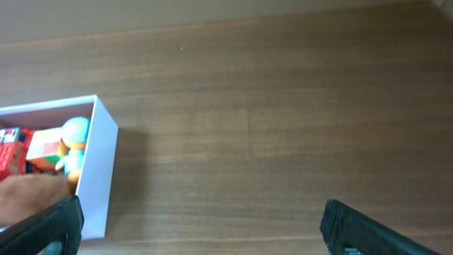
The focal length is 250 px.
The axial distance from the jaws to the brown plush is 165 mm.
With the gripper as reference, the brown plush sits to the left.
